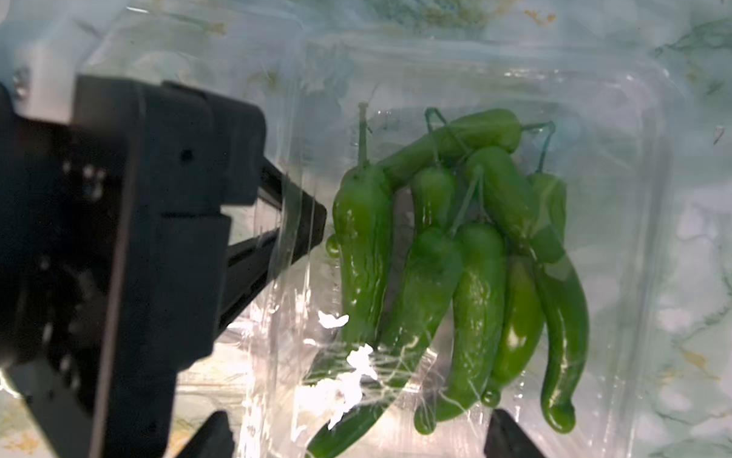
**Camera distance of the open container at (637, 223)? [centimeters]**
20.3 centimetres

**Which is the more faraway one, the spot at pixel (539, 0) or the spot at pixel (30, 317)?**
the spot at pixel (539, 0)

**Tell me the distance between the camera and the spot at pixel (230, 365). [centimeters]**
21.1 centimetres

